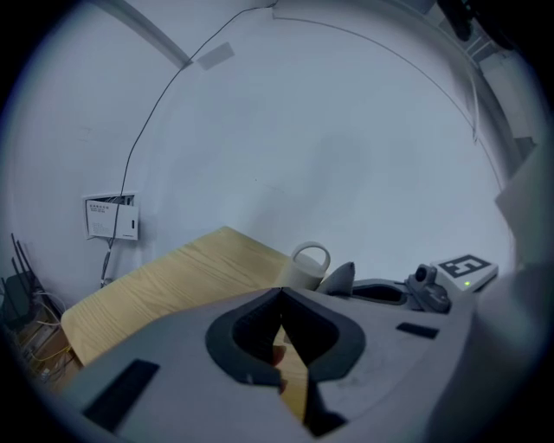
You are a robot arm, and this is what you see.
### How far is the spot at pixel <369, 122> from where the picture was taken?
Around 40 cm.

### Tell me which of the cup at <305, 267> and the spot at pixel <195, 156> sits nearer to the lens.
The cup at <305, 267>.

### Checking: how far is the spot at pixel <302, 111> from my camera right now?
Around 43 cm.

### Camera distance of the spot at pixel <353, 172>?
Around 46 cm.

### depth of the spot at pixel <388, 176>
Around 44 cm.

### How far is the spot at pixel <269, 104> from where the picture was taken?
Around 44 cm.

### Tell me how far into the scene the spot at pixel <281, 127> sits, measured from the camera.
Around 46 cm.

### In three-dimensional space, how far apart are the spot at pixel <302, 111> and the spot at pixel <353, 172>?
Around 33 cm.

